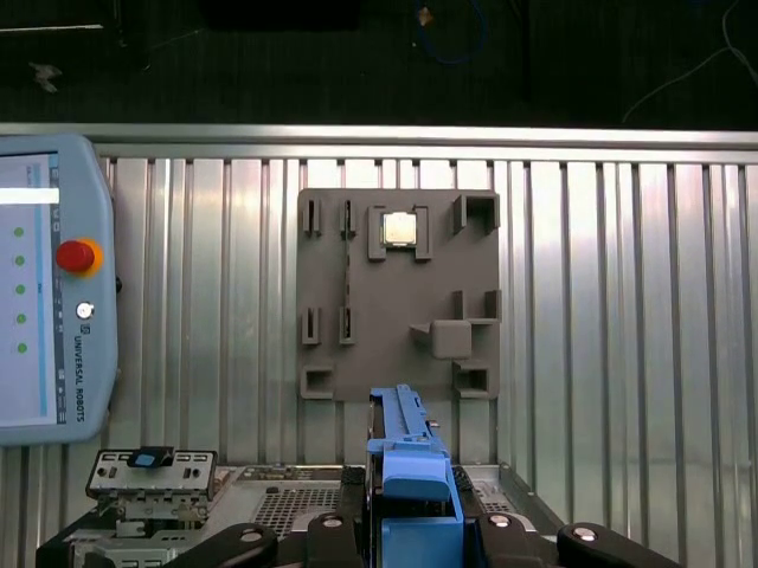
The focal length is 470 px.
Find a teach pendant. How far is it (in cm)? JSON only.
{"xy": [47, 297], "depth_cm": 44.0}
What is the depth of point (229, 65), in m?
1.34
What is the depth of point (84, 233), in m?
0.44
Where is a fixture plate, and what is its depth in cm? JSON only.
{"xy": [397, 297], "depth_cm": 47.9}
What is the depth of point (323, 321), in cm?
47.5
